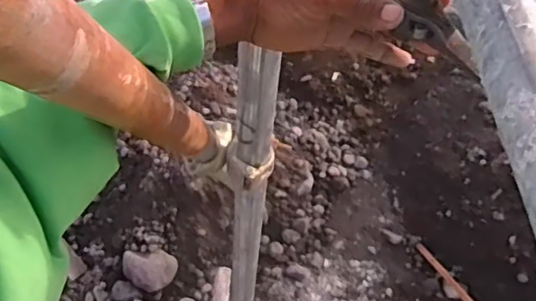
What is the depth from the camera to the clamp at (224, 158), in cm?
77.3
